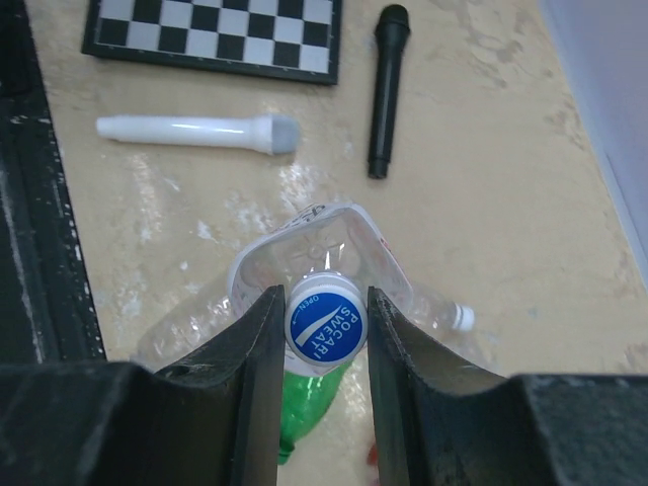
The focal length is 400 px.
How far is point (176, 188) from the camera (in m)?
0.485
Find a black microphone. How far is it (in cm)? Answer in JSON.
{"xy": [392, 29], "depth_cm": 51.0}
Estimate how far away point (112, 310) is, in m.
0.455
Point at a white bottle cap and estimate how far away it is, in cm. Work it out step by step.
Position in the image: (327, 324)
Endpoints: (326, 272), (326, 367)
Size in the image = 367 - 272 = 95 px
True size ≈ 3.1 cm
Distance from the camera = focal length × true size / size in the image = 400 × 3.1 / 95 = 13.1 cm
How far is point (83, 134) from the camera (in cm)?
47.8
